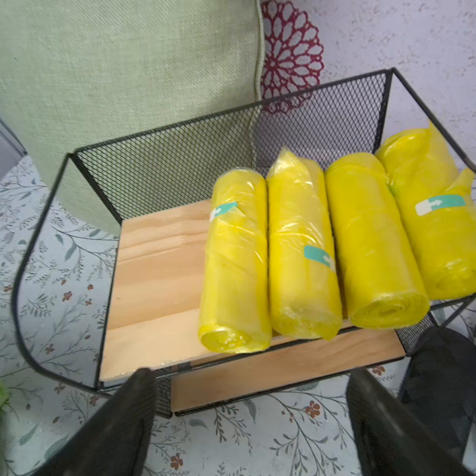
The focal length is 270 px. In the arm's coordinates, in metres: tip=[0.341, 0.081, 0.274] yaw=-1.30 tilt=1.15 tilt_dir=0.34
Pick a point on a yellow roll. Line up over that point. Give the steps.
Yellow roll: pixel (234, 314)
Going straight down, the gripper lands at: (288, 439)
Error right in the image ≈ -0.019 m
Error up in the image ≈ 0.046 m
Image right, in the arm's axes = (cos(yaw), sin(yaw)) = (cos(-1.30), sin(-1.30)) = (0.267, -0.964)
Image up, in the arm's axes = (-sin(yaw), cos(yaw)) = (0.964, 0.267)
Move = error right × image right + error up × image up = -0.019 × (0.267, -0.964) + 0.046 × (0.964, 0.267) = (0.039, 0.031) m
Target = tip + move = (0.341, 0.081) + (0.039, 0.031) = (0.380, 0.112) m
Distance to move = √(0.039² + 0.031²) = 0.050 m
Lined up before the move (within 0.02 m)? 0.050 ≥ 0.02, so no
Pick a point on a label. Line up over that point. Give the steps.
Label: pixel (226, 207)
Going straight down, the gripper lands at: (288, 439)
Error right in the image ≈ -0.030 m
Error up in the image ≈ 0.129 m
Image right, in the arm's axes = (cos(yaw), sin(yaw)) = (cos(-1.30), sin(-1.30)) = (0.267, -0.964)
Image up, in the arm's axes = (-sin(yaw), cos(yaw)) = (0.964, 0.267)
Move = error right × image right + error up × image up = -0.030 × (0.267, -0.964) + 0.129 × (0.964, 0.267) = (0.116, 0.063) m
Target = tip + move = (0.341, 0.081) + (0.116, 0.063) = (0.457, 0.144) m
Distance to move = √(0.116² + 0.063²) = 0.132 m
Lined up before the move (within 0.02 m)? 0.132 ≥ 0.02, so no
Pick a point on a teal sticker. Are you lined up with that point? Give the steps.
Teal sticker: pixel (437, 202)
Going straight down, the gripper lands at: (288, 439)
Error right in the image ≈ 0.121 m
Error up in the image ≈ 0.112 m
Image right, in the arm's axes = (cos(yaw), sin(yaw)) = (cos(-1.30), sin(-1.30)) = (0.267, -0.964)
Image up, in the arm's axes = (-sin(yaw), cos(yaw)) = (0.964, 0.267)
Move = error right × image right + error up × image up = 0.121 × (0.267, -0.964) + 0.112 × (0.964, 0.267) = (0.140, -0.087) m
Target = tip + move = (0.341, 0.081) + (0.140, -0.087) = (0.481, -0.006) m
Distance to move = √(0.140² + (-0.087)²) = 0.165 m
Lined up (within 0.02 m)? 0.165 ≥ 0.02, so no
